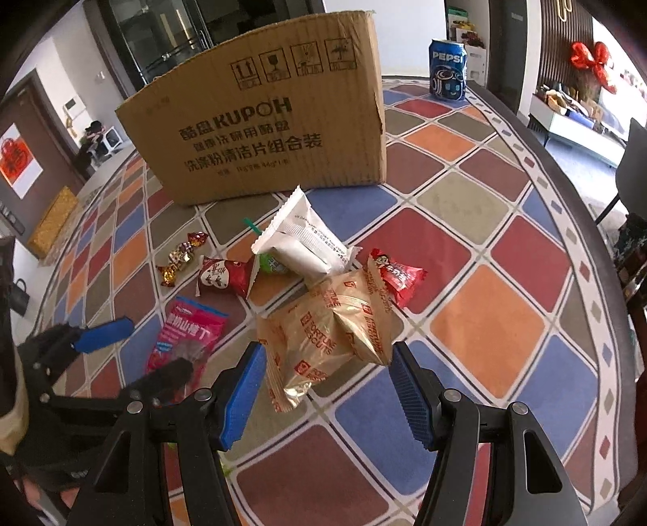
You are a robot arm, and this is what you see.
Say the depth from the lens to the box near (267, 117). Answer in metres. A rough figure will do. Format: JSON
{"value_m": 0.15}
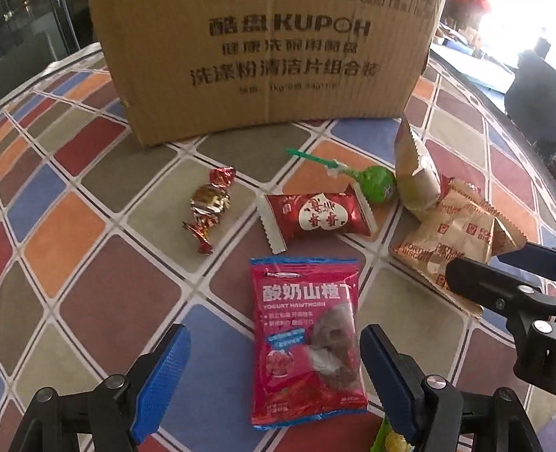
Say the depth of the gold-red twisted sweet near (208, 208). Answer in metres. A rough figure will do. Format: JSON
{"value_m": 0.14}
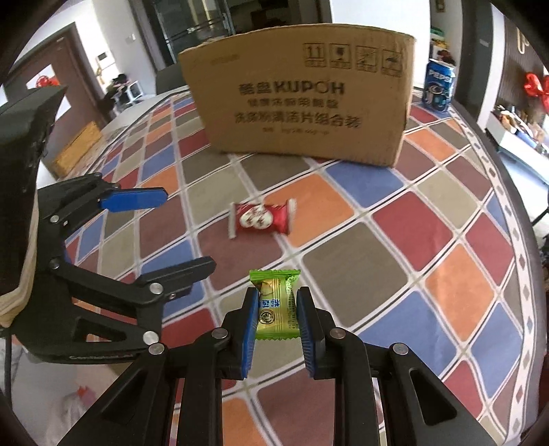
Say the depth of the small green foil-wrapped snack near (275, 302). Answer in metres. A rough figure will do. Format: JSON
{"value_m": 0.11}
